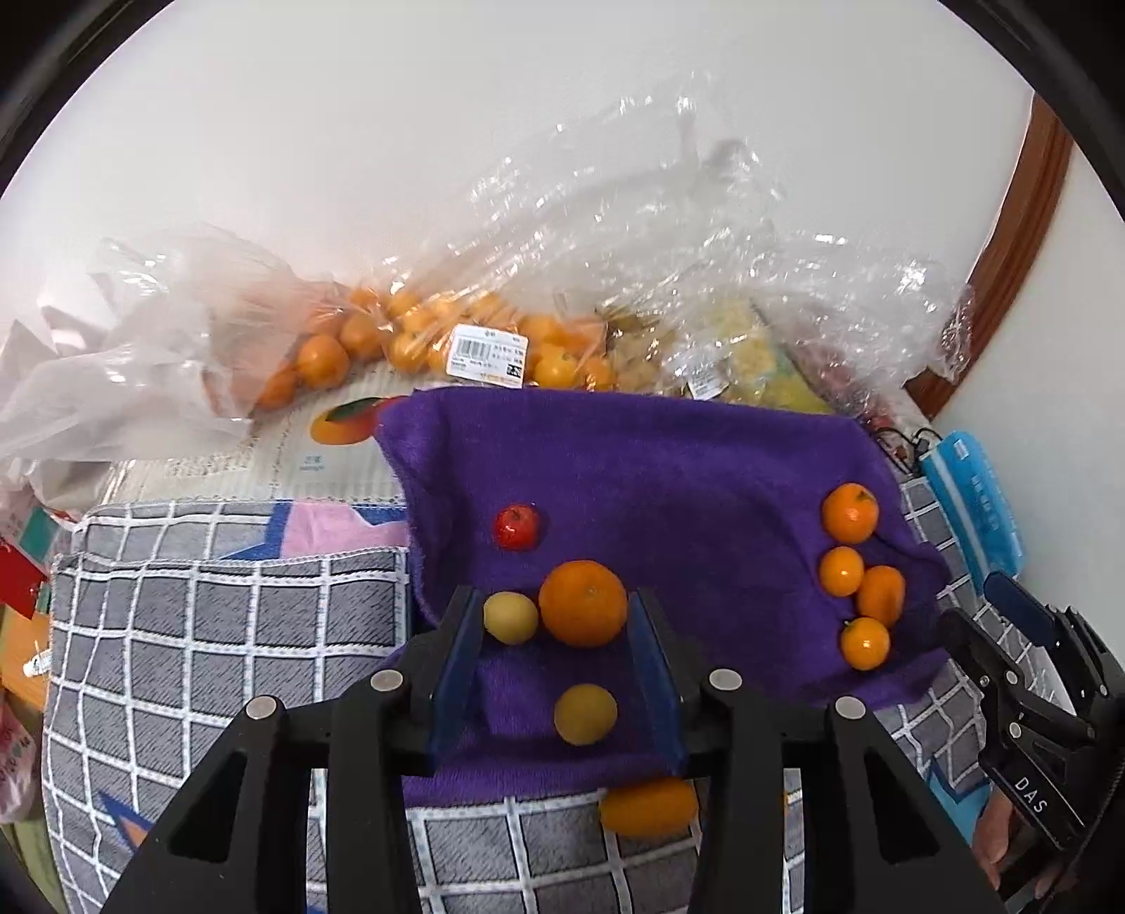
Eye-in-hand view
Query: Depth reading at the small red fruit @ <517, 526>?
(a) 106 centimeters
(b) 21 centimeters
(c) 37 centimeters
(d) 62 centimeters
Result: (b) 21 centimeters
Query: Please identify which of the grey checked cloth and the purple towel is nearest the camera.
(a) the purple towel
(b) the grey checked cloth
Result: (b) the grey checked cloth
Query: Estimate, in the real 3D scene, the distance from the small yellow-green fruit @ <510, 617> to the small red fruit @ <517, 526>.
(a) 19 centimeters
(b) 2 centimeters
(c) 5 centimeters
(d) 10 centimeters
Result: (c) 5 centimeters
Query: How far back from the lens is the small yellow-green fruit @ <510, 617>?
(a) 12 centimeters
(b) 19 centimeters
Result: (b) 19 centimeters
Query: how far is the large orange @ <584, 603> from the grey checked cloth @ <211, 619> in real life
(a) 4 centimeters
(b) 11 centimeters
(c) 6 centimeters
(d) 20 centimeters
Result: (d) 20 centimeters
